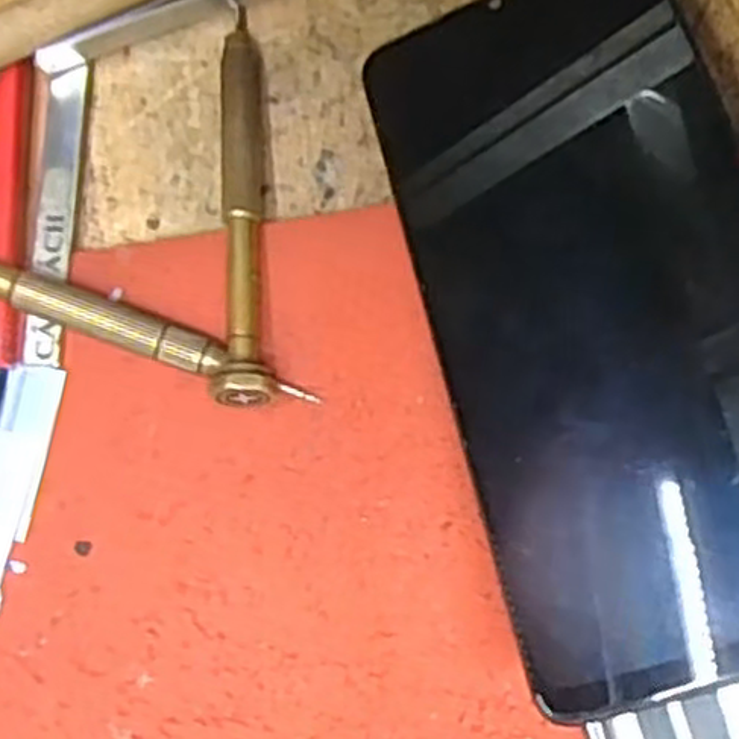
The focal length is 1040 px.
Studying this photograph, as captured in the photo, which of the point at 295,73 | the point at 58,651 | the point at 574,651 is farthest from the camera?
the point at 295,73

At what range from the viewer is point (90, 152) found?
250mm

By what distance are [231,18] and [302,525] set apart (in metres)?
0.12

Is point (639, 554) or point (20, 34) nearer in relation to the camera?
point (639, 554)

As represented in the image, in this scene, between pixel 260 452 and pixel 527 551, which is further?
pixel 260 452

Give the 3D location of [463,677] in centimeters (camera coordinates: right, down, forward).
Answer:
(2.0, 6.5, 22.1)

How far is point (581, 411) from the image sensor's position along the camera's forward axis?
204 mm

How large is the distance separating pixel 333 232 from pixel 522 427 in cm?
6.5

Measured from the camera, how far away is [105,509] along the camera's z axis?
9.01 inches

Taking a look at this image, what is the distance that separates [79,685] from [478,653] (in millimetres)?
84

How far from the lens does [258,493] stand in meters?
0.23

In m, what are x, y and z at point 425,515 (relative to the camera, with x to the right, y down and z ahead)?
(0.012, 0.032, 0.227)

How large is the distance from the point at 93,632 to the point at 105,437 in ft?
0.14

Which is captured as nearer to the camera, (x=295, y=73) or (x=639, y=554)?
(x=639, y=554)

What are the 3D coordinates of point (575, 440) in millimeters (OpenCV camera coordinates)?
(40, 14, 203)

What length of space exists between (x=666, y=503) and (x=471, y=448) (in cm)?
4.1

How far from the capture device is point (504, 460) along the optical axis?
209 millimetres

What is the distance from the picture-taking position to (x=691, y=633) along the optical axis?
0.19 metres

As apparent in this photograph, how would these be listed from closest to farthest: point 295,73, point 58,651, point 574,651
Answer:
point 574,651 < point 58,651 < point 295,73

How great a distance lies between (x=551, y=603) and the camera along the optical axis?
0.650 ft

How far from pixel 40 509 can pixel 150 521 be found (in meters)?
0.02

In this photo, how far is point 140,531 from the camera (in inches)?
8.97

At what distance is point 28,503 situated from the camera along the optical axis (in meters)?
0.23
